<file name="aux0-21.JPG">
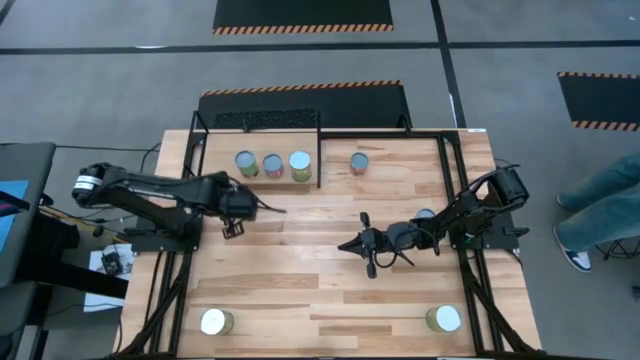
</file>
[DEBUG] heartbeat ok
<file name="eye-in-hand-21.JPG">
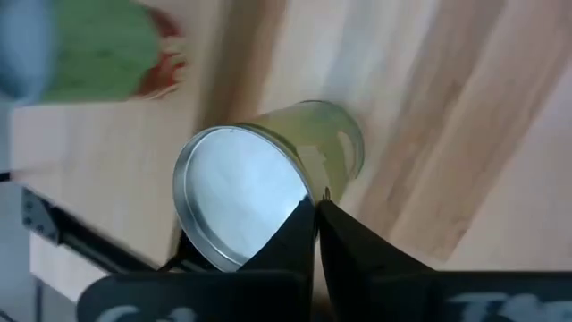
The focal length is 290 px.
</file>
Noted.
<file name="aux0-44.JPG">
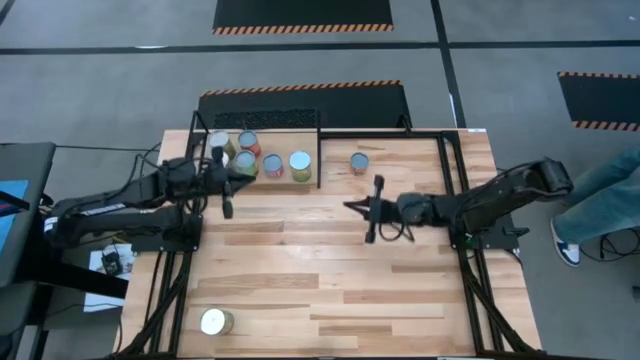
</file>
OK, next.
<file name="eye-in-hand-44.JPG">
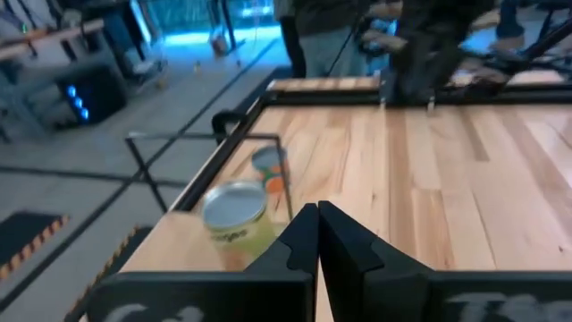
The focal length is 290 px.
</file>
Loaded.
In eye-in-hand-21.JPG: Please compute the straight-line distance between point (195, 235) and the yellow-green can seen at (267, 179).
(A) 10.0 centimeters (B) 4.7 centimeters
B
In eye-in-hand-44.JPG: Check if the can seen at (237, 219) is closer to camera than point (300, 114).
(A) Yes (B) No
A
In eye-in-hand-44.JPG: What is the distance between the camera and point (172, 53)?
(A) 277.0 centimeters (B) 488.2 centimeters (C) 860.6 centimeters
B
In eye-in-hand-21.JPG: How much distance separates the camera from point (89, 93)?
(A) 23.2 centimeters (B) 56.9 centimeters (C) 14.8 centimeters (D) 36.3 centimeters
C
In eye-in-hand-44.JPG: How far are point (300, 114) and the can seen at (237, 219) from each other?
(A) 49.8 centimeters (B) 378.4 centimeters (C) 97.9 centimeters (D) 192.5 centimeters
A
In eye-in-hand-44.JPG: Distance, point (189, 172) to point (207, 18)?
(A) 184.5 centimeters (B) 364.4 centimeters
B
